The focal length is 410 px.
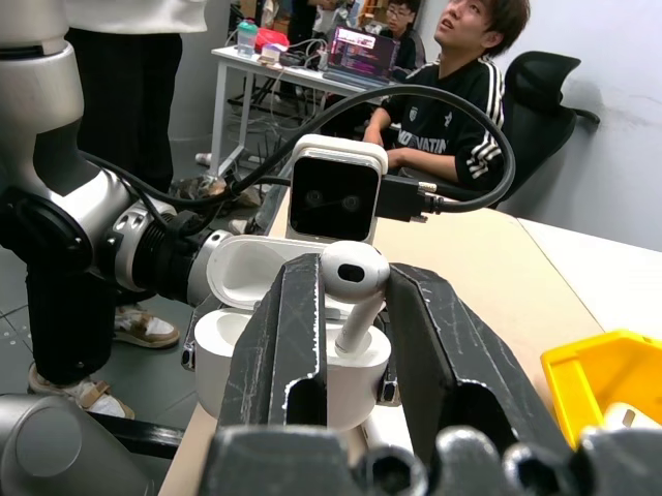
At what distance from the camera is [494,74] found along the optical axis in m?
1.143

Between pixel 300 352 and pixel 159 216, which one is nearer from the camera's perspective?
pixel 300 352

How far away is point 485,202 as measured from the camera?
212mm

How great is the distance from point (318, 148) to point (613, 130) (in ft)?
4.055

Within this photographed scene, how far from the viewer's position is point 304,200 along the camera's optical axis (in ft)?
0.640

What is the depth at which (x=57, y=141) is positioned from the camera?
0.763 feet

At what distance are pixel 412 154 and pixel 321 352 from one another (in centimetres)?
118.7

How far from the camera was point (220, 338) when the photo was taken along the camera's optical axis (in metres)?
0.142

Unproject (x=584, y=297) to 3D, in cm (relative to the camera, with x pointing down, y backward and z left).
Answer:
(6.5, -52.7, -33.7)

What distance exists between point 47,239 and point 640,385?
0.445 m

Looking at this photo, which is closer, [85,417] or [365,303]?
[365,303]

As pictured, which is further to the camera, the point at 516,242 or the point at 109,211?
the point at 516,242

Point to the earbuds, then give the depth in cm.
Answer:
[354, 284], 9.8 cm

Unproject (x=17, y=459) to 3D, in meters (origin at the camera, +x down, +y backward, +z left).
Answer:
(0.149, -0.283, 0.216)

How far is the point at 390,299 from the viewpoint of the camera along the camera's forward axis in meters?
0.096

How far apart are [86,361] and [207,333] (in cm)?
79.0

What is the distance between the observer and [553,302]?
0.497 metres

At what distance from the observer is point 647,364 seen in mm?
321
